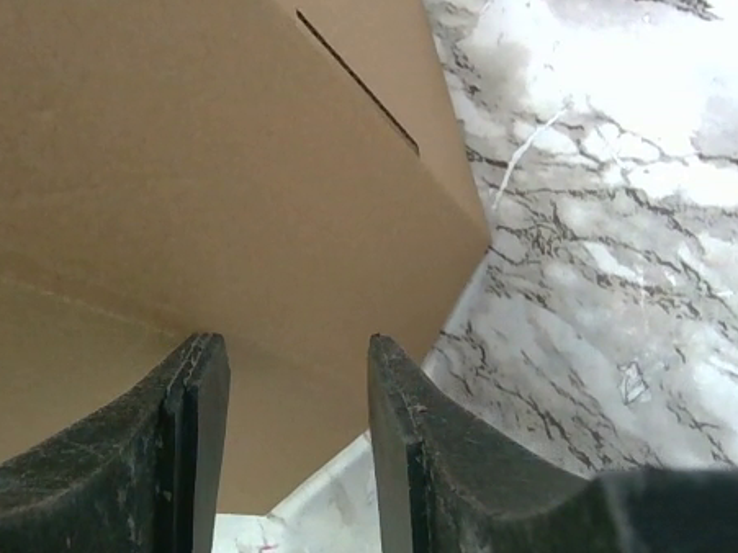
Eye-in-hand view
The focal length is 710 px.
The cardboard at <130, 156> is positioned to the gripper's left.
